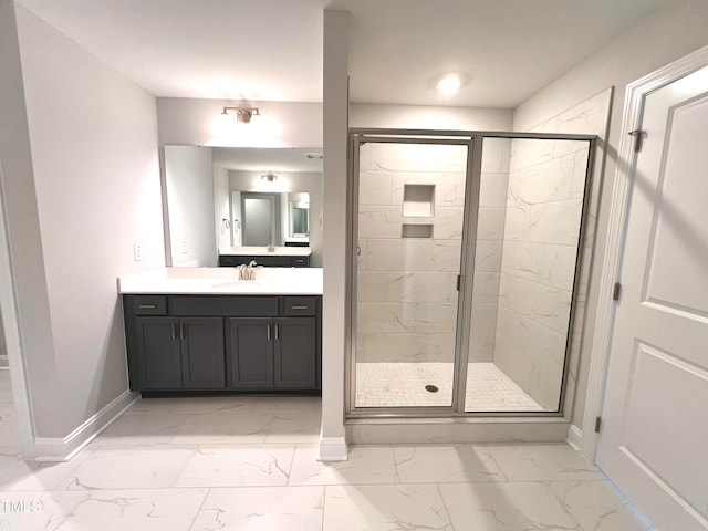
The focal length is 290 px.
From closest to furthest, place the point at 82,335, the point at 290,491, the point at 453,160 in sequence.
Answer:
the point at 290,491
the point at 82,335
the point at 453,160

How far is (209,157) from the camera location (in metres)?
2.61

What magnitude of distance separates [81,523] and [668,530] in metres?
2.66

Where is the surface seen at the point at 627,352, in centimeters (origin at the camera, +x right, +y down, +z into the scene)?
(145, 46, 155)

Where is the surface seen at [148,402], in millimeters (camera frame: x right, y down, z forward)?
(-1604, 1068, 2289)

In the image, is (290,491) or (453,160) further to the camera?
(453,160)

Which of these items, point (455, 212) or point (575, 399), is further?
point (455, 212)

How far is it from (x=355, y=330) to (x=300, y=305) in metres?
0.56

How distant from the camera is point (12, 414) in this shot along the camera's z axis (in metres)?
2.10

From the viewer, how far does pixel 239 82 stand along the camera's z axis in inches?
87.3

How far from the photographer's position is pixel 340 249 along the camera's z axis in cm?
163

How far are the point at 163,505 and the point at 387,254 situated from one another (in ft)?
7.48

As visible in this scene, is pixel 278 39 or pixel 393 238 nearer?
pixel 278 39

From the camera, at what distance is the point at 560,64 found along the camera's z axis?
193 cm

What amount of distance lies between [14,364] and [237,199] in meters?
1.77

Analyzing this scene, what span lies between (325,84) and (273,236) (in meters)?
1.51

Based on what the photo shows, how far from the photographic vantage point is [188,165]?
2611 millimetres

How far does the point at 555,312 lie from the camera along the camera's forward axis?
2.13 meters

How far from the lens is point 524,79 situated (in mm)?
2133

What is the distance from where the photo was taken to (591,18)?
150 cm

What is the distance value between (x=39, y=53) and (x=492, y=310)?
3.59 meters

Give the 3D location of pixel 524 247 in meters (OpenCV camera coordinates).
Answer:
(1.48, -0.16, 2.53)

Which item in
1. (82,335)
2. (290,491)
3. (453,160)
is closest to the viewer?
(290,491)
